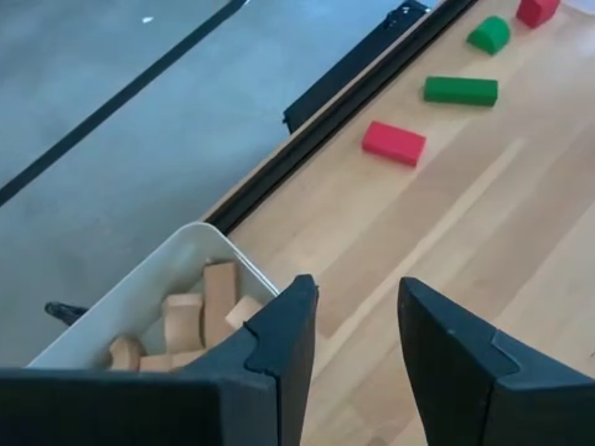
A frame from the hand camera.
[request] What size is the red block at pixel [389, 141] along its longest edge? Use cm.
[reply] ~6.0 centimetres
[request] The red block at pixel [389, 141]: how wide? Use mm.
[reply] ~34 millimetres
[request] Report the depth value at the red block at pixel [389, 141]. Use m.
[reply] ~0.414 metres
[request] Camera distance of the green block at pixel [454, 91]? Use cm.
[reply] ~42.9 centimetres
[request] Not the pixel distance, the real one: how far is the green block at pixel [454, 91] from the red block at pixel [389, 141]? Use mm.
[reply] ~94 millimetres
